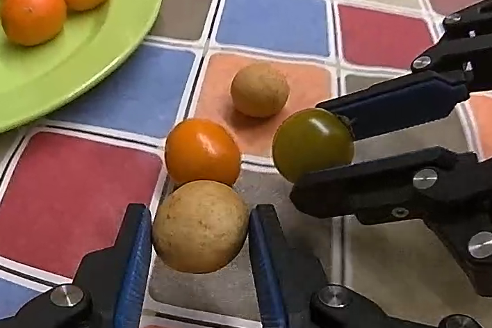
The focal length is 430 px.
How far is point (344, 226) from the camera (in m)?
0.166
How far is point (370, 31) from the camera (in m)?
0.259
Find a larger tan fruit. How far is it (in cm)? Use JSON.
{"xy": [201, 225], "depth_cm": 11.6}
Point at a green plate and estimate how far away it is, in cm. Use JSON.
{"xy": [80, 81], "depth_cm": 20.1}
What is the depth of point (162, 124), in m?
0.207
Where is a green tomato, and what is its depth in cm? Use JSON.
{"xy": [313, 144], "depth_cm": 14.1}
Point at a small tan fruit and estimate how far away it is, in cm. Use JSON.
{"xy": [258, 89], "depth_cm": 19.6}
